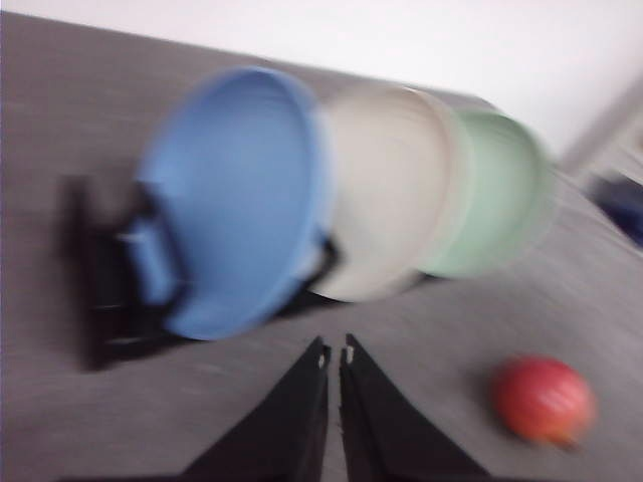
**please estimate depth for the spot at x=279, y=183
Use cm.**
32 cm.

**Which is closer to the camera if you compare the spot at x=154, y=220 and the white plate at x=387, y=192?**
The spot at x=154, y=220.

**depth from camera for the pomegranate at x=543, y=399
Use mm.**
405 mm.

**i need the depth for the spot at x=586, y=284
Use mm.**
693 mm.

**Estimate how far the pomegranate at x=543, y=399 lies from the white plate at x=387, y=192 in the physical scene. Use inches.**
9 in.

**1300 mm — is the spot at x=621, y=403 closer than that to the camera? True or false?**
True.

